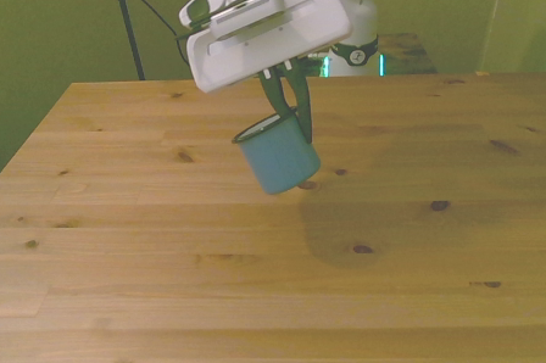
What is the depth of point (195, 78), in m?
0.580
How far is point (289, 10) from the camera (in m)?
0.555
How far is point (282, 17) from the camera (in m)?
0.558
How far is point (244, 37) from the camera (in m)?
0.566
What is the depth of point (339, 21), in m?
0.541
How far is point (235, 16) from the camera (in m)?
0.561
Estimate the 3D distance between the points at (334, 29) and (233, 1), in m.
0.120
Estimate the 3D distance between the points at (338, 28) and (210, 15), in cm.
15.1
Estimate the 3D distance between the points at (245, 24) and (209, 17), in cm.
4.4
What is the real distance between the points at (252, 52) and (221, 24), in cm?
5.0
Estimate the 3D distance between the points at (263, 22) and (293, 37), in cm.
4.0
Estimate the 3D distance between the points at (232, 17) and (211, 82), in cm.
8.1
